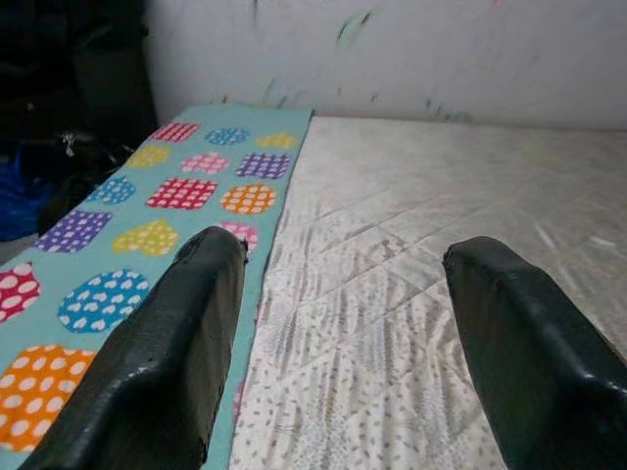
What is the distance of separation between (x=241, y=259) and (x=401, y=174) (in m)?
0.96

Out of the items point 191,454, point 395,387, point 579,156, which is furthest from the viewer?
point 579,156

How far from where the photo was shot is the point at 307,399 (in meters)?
0.51

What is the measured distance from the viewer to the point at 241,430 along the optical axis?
0.47m

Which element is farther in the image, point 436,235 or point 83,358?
point 436,235

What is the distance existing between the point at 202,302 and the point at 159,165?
1029mm

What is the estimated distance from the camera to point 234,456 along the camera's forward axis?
448mm

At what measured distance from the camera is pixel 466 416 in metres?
0.49

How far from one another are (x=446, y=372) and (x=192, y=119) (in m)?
1.06

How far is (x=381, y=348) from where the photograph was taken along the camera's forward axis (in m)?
0.57

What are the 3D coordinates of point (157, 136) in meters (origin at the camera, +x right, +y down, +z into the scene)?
(-0.447, -0.274, 1.157)

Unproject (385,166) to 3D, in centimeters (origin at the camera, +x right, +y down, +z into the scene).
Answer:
(19.1, -16.8, 104.1)

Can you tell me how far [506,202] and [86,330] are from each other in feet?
2.81

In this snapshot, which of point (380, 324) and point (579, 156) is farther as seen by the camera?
point (579, 156)

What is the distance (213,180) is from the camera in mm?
956

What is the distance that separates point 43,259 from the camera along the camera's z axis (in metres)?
0.72

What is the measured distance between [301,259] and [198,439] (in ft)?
2.16

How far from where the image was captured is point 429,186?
3.145 ft

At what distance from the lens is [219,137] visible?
3.802 ft

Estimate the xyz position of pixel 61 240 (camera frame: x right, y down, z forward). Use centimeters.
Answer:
(-47.8, 1.7, 76.5)

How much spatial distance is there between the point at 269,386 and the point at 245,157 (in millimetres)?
683

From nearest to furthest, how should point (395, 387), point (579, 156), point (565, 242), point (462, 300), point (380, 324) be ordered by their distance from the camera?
1. point (462, 300)
2. point (395, 387)
3. point (380, 324)
4. point (565, 242)
5. point (579, 156)

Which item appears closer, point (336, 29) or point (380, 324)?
point (380, 324)
